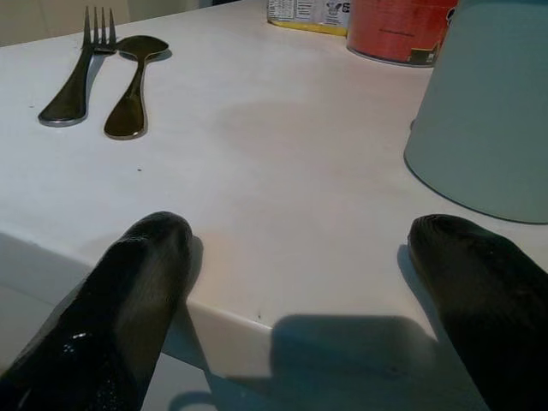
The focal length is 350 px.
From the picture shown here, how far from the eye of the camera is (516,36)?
0.367 ft

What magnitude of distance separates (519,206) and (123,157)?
166 mm

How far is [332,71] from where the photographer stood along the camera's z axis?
0.308 meters

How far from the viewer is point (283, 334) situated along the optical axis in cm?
9.3

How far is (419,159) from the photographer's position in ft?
0.519

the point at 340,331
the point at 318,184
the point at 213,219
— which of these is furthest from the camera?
the point at 318,184

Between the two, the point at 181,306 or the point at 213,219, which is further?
the point at 213,219

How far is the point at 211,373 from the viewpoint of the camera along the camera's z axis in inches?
4.31

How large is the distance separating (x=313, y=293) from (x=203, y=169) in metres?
0.078

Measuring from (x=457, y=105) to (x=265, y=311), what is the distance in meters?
0.107

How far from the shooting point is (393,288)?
10.8cm

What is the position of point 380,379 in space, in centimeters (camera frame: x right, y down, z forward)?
(2.8, 4.6, 9.0)

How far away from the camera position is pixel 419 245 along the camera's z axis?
98mm

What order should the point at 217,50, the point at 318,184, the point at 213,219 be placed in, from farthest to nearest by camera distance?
1. the point at 217,50
2. the point at 318,184
3. the point at 213,219

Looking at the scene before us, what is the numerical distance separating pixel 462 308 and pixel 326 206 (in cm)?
6.9

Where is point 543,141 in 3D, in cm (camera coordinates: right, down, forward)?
(9.4, -2.1, 12.0)

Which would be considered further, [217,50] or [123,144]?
[217,50]

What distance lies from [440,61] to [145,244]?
13.6 centimetres

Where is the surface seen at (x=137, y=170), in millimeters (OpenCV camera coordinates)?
(-58, -13, 148)

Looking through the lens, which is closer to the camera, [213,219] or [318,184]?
[213,219]

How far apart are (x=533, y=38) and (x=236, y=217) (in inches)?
4.45

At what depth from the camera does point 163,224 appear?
91mm

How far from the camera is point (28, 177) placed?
0.136 metres
